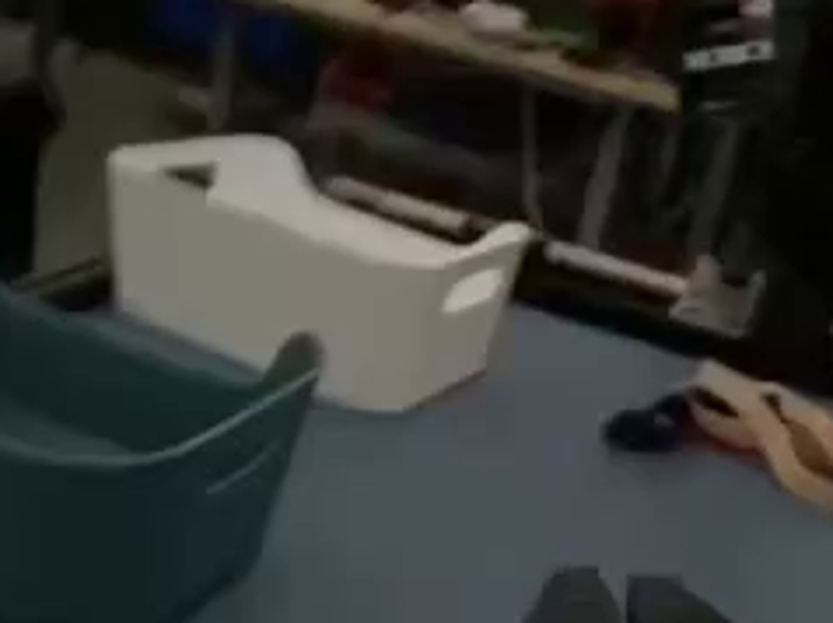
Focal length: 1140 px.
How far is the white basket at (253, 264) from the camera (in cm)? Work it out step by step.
Actual span ≈ 20.4 cm
Edges: (113, 201), (492, 337)
Apparent span = √((492 − 113)² + (337 − 201)²) = 403 px
Depth = focal length × actual span ÷ apparent span = 1140 × 20.4 ÷ 403 = 57.7 cm
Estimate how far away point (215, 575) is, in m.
0.393
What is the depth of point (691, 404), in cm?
62.5
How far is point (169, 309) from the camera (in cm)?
58.1
